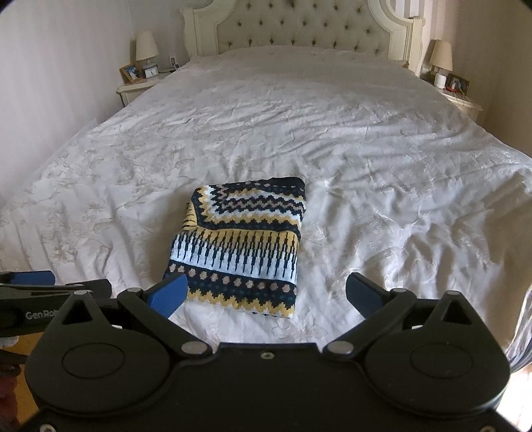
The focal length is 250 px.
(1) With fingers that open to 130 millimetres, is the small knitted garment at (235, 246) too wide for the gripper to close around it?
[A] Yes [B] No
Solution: [A] Yes
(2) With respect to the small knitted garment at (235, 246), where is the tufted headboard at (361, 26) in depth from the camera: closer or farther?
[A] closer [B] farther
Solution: [B] farther
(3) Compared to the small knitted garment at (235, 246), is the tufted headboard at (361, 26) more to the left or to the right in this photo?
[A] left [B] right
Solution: [B] right
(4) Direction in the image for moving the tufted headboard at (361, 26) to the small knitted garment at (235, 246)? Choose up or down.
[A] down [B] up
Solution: [A] down
